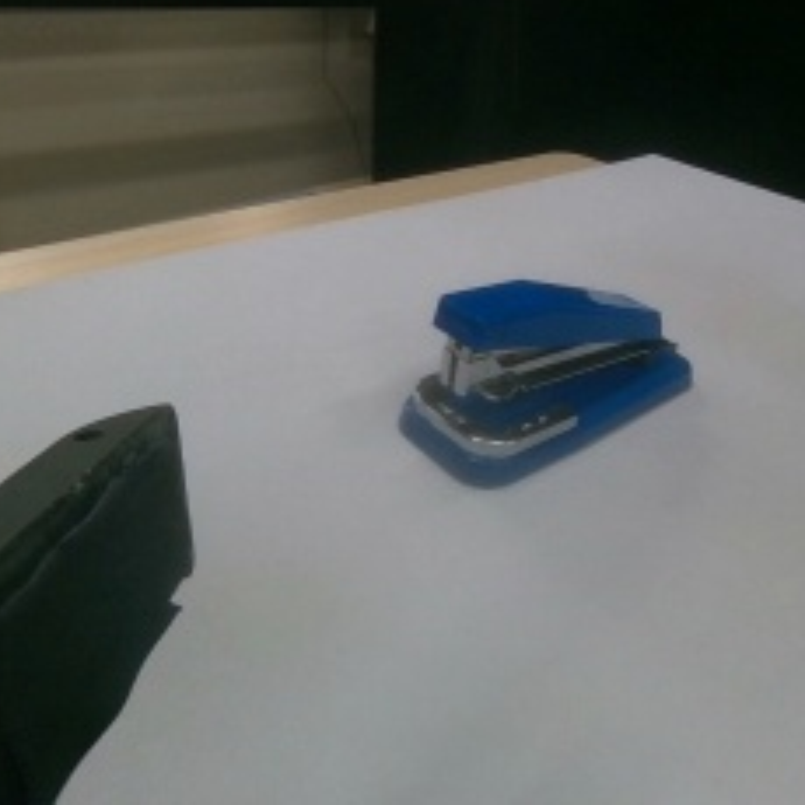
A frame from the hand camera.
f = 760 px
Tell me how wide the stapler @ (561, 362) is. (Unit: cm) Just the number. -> 7.0
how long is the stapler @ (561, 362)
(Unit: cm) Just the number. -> 11.3
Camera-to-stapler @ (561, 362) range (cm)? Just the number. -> 30.2
